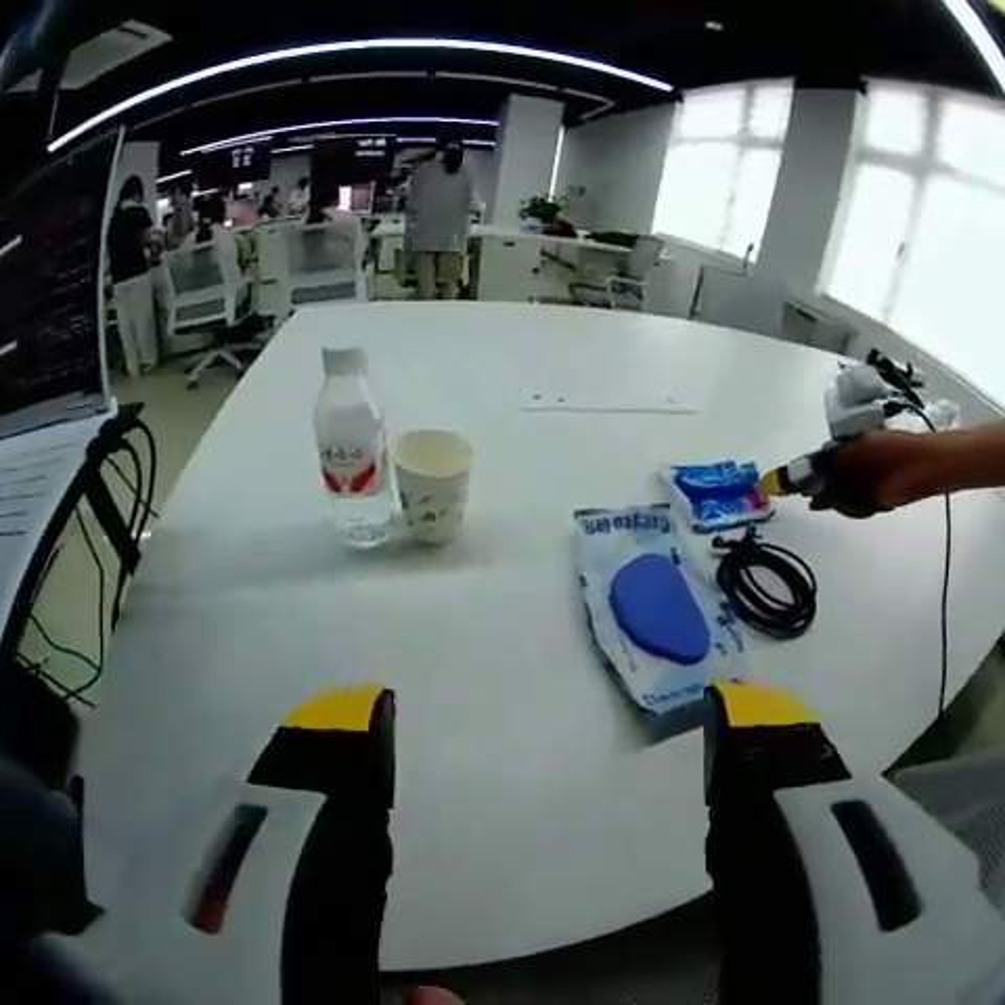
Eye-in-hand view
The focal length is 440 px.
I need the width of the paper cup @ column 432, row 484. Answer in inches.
roughly 2 inches
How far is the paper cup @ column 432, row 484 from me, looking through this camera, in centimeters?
roughly 33 centimeters
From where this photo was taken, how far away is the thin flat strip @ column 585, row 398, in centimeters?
roughly 65 centimeters
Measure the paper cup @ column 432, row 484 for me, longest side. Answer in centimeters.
roughly 10 centimeters
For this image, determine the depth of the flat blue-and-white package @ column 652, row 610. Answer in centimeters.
roughly 34 centimeters
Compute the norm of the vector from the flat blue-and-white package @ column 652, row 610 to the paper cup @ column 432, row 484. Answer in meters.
roughly 0.20 meters
